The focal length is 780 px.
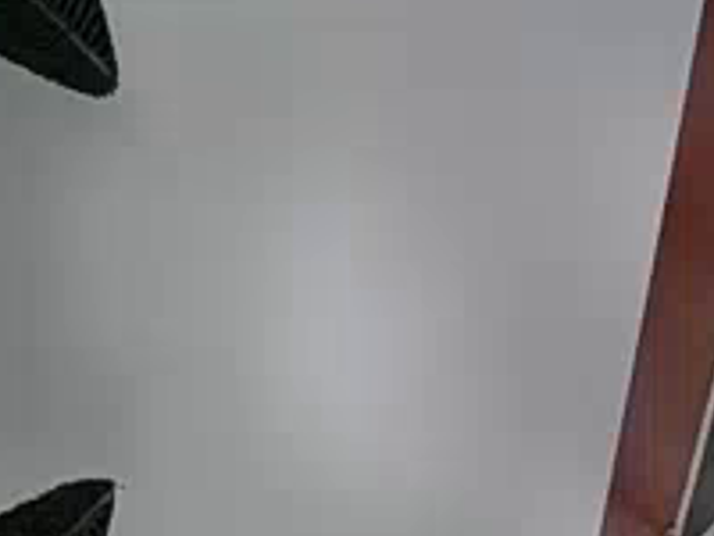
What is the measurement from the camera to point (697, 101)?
2161 millimetres

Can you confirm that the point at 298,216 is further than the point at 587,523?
No

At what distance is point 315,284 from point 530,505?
286mm

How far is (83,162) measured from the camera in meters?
0.24

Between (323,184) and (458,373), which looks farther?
(458,373)

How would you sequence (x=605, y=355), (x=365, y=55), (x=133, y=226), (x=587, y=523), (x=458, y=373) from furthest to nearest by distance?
(x=587, y=523)
(x=605, y=355)
(x=458, y=373)
(x=365, y=55)
(x=133, y=226)

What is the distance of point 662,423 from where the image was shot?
2.83 meters

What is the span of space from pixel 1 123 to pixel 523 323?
294mm

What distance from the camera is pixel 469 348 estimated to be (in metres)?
0.41

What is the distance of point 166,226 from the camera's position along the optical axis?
10.53 inches

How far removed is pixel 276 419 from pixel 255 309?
0.186 ft

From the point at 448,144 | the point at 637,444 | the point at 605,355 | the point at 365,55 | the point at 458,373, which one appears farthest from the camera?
the point at 637,444

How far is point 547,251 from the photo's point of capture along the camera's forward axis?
42.4 cm

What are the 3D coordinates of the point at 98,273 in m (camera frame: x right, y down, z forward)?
(-0.083, 0.002, 0.257)

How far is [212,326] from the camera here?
0.29 meters

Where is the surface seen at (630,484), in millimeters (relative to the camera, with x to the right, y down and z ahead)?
(1030, 815, 2815)

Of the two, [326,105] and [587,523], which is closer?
[326,105]

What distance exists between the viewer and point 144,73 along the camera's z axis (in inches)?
9.63

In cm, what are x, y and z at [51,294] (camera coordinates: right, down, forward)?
(-9.5, 0.9, 25.0)

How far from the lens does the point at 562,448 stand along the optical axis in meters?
0.52

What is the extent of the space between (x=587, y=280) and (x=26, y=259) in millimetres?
326

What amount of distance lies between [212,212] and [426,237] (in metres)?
0.11
